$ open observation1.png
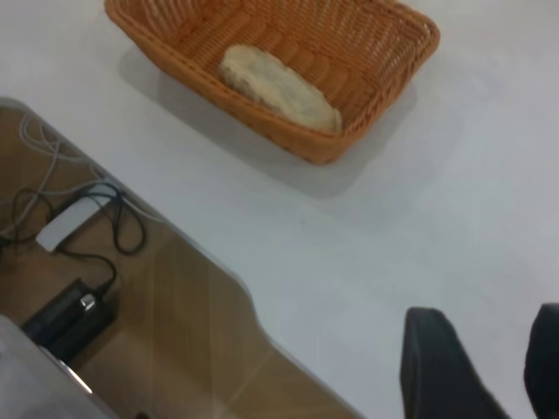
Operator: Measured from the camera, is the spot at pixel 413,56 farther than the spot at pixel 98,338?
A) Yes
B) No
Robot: B)
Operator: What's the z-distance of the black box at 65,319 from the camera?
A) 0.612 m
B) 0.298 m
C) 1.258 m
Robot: C)
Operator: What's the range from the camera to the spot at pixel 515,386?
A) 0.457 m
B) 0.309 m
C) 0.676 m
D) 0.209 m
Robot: A)
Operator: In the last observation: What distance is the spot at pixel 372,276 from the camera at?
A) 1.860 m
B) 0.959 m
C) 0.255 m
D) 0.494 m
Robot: D)
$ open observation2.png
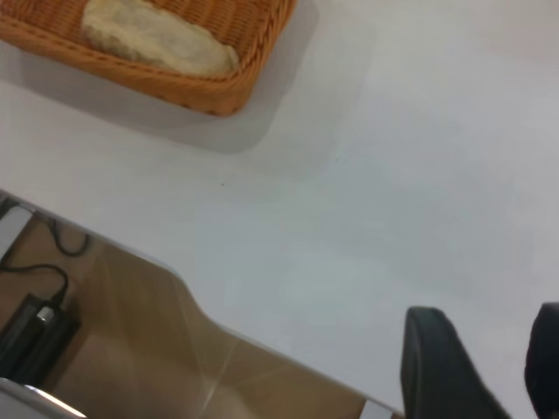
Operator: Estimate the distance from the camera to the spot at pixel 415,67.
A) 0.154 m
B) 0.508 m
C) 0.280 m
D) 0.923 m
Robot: B)
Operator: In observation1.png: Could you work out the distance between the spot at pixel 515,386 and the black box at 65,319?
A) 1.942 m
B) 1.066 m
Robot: B)
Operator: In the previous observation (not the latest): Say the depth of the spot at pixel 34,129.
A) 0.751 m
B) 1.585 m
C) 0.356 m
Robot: B)
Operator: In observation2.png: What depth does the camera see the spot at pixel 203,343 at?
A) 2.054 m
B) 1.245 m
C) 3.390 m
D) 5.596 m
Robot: B)
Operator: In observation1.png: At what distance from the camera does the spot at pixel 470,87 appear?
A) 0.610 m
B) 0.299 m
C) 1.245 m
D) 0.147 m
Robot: A)
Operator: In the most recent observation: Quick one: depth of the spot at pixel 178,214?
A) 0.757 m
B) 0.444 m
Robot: B)
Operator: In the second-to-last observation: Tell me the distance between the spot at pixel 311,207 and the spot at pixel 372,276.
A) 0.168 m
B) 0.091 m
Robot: B)
